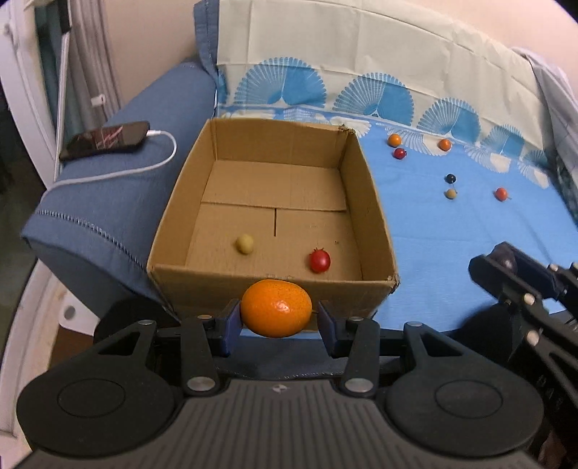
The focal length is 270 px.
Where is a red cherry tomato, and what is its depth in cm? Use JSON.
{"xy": [320, 261], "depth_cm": 37.8}
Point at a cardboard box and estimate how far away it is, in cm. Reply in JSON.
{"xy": [296, 186], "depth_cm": 50.9}
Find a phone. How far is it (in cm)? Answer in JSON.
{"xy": [125, 137], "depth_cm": 34.6}
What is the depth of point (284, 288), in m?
0.137
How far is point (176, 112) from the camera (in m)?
0.470
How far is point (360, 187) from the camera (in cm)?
42.5
